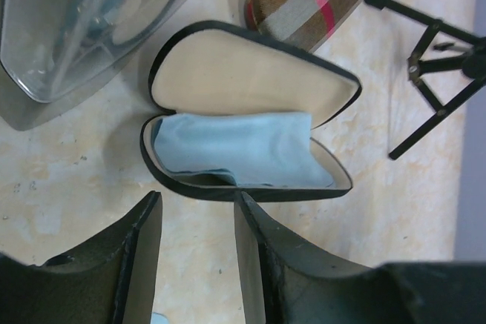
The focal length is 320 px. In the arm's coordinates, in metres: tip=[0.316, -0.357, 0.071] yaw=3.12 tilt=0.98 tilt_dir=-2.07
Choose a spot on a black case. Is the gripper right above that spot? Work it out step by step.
Black case: at (199, 188)
Spot straight below the gripper: (188, 197)
Gap right in the picture ≈ 0.005 m
Gap up in the picture ≈ 0.005 m
Picture right, in the arm's axes = (cos(yaw), sin(yaw)) = (cos(3.12), sin(3.12)) = (-1.000, 0.022)
Picture up, in the arm's axes = (-sin(yaw), cos(yaw)) = (-0.022, -1.000)
Move = gap right · picture right + gap up · picture up = 0.005 · (-1.000, 0.022) + 0.005 · (-0.022, -1.000) = (-0.005, -0.005) m
New position = tip + move = (0.316, -0.357) + (-0.005, -0.005) = (0.311, -0.362) m
Distance to move = √((-0.005)² + (-0.005)²) = 0.007 m
Lined up (within 0.02 m)? 0.007 < 0.02, so yes
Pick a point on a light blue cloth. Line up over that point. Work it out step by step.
Light blue cloth: at (250, 149)
Spot straight below the gripper: (188, 197)
Gap right in the picture ≈ 0.066 m
Gap up in the picture ≈ 0.022 m
Picture right, in the arm's axes = (cos(yaw), sin(yaw)) = (cos(3.12), sin(3.12)) = (-1.000, 0.022)
Picture up, in the arm's axes = (-sin(yaw), cos(yaw)) = (-0.022, -1.000)
Move = gap right · picture right + gap up · picture up = 0.066 · (-1.000, 0.022) + 0.022 · (-0.022, -1.000) = (-0.066, -0.021) m
New position = tip + move = (0.316, -0.357) + (-0.066, -0.021) = (0.250, -0.378) m
Distance to move = √((-0.066)² + (-0.021)²) = 0.069 m
Lined up before moving (within 0.02 m)? 0.069 ≥ 0.02, so no
